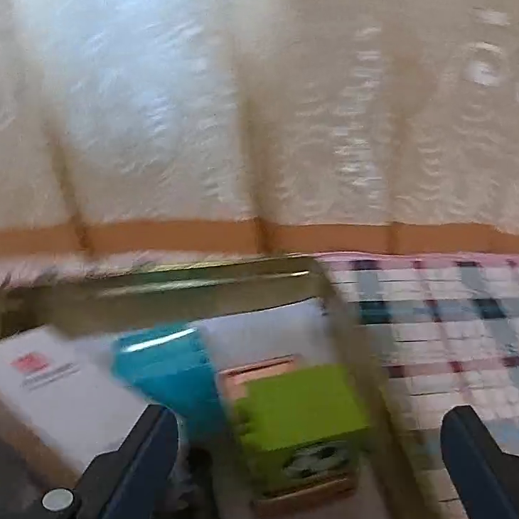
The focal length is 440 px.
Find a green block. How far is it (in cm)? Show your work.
Location: (303, 423)
Edge pixels: (240, 444), (364, 408)
Span in pixels = √((364 − 240)² + (444 − 408)²) = 129 px
True span ≈ 4.5 cm
Depth = focal length × true span ÷ span in pixels = 440 × 4.5 ÷ 129 = 15.3 cm
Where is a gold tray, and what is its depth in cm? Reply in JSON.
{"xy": [166, 295], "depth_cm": 24.3}
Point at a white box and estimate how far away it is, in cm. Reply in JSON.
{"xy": [43, 397], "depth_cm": 12.4}
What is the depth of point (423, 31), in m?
0.239
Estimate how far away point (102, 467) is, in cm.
8.1
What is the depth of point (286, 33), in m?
0.247
